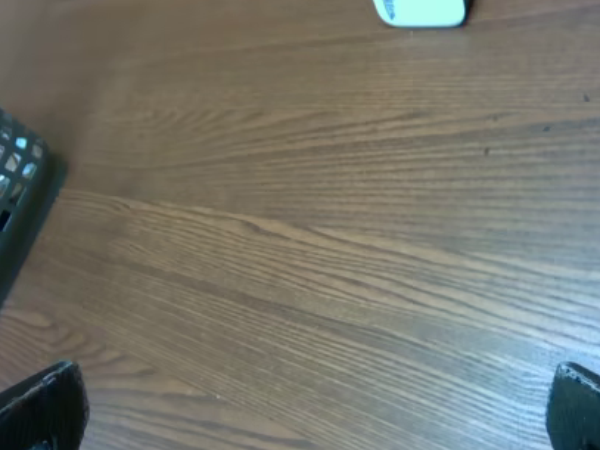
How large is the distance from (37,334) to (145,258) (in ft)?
0.564

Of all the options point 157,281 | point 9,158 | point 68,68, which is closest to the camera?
point 157,281

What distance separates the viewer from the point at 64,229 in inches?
24.59

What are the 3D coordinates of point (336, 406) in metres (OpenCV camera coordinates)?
(0.027, 0.133, 0.354)

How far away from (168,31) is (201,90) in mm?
166

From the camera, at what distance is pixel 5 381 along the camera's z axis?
566 mm

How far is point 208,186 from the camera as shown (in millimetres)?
516

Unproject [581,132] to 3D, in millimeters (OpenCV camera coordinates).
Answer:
(204, -67, 337)

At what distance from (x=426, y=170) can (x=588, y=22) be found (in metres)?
0.172

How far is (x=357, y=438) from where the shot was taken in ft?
1.108

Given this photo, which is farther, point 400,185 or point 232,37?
point 232,37

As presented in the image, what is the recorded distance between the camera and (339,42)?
500 mm

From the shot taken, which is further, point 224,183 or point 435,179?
point 224,183

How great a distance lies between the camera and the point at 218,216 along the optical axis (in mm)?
491

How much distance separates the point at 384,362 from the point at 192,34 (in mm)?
517

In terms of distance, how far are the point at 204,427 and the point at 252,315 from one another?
3.92 inches

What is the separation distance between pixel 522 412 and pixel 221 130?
0.402m

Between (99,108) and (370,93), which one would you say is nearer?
(370,93)

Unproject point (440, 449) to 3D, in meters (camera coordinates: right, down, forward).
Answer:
(0.091, 0.144, 0.309)

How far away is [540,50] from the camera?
37.8 cm

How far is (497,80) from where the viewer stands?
387 mm

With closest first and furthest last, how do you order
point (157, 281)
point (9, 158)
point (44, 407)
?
point (44, 407) < point (157, 281) < point (9, 158)

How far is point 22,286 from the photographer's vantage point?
62.2 centimetres
